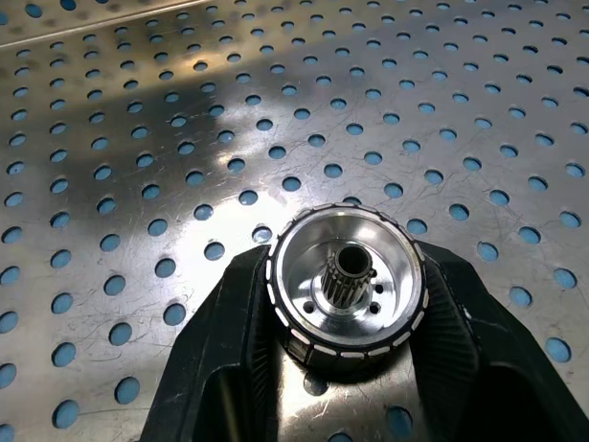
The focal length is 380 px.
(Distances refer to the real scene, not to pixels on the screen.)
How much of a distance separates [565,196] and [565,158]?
0.018 m

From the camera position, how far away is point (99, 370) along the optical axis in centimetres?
9.7

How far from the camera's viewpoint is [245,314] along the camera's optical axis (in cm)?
6.9

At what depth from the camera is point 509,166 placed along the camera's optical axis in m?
0.132

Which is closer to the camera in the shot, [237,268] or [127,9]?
[237,268]

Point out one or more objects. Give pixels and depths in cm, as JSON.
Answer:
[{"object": "small shiny ribbed metal roller", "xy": [346, 287], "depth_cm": 8.0}]

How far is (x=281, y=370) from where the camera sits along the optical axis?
0.301 feet

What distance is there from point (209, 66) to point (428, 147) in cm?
10.3

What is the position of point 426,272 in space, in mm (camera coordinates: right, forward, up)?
(30, 85, -12)

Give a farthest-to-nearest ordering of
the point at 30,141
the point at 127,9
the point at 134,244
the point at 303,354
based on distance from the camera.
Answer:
1. the point at 127,9
2. the point at 30,141
3. the point at 134,244
4. the point at 303,354

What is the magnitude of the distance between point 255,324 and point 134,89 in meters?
0.137

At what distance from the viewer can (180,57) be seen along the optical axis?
0.176 meters

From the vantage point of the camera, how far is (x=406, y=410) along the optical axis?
88 millimetres

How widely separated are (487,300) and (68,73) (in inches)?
7.59

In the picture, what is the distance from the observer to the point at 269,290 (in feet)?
0.268

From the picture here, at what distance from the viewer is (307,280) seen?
0.287 ft

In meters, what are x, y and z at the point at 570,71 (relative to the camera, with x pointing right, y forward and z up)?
(0.119, 0.161, 0.065)

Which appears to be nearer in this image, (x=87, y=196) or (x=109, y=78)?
(x=87, y=196)
